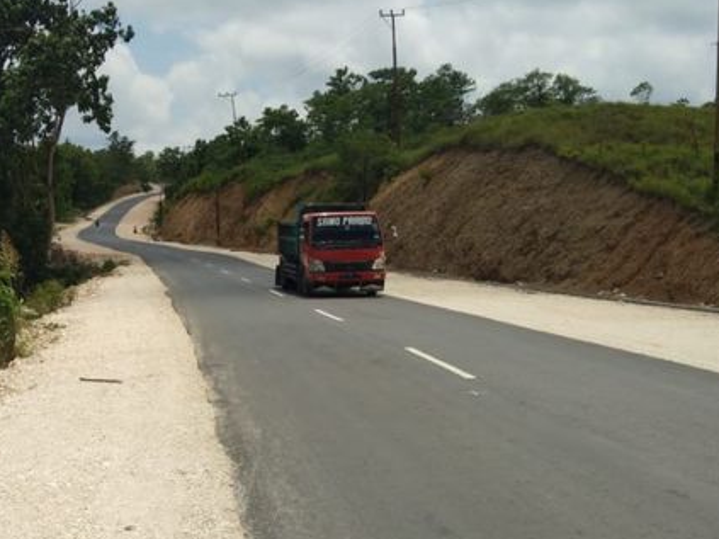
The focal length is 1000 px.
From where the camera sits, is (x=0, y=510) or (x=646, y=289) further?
(x=646, y=289)

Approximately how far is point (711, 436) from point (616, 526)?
10.5 ft

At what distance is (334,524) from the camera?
21.4 feet

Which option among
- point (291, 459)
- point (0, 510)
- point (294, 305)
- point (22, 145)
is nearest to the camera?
point (0, 510)

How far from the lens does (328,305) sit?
82.5ft

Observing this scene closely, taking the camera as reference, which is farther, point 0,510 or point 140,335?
point 140,335

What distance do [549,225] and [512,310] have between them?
45.2 feet

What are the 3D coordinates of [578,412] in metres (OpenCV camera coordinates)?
(2.21, 1.45, 10.43)

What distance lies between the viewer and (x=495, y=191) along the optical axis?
43.2 metres

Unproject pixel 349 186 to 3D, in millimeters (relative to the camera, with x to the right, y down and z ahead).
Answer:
(-661, -5086, 61293)

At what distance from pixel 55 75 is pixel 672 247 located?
77.5ft

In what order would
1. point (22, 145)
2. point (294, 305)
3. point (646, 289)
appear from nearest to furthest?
1. point (294, 305)
2. point (646, 289)
3. point (22, 145)

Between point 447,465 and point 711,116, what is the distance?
38445mm

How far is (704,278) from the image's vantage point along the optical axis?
91.4 feet

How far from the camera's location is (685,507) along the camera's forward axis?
273 inches

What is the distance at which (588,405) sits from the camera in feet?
35.5

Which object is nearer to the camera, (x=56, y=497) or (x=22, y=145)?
(x=56, y=497)

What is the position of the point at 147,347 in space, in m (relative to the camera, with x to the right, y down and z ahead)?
(-3.54, 1.30, 16.42)

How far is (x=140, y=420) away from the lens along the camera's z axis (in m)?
10.1

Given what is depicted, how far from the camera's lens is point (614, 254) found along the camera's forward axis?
108 feet

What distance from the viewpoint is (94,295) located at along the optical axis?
31.6 metres

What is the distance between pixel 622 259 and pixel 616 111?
13559 mm

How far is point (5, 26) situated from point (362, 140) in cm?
2523
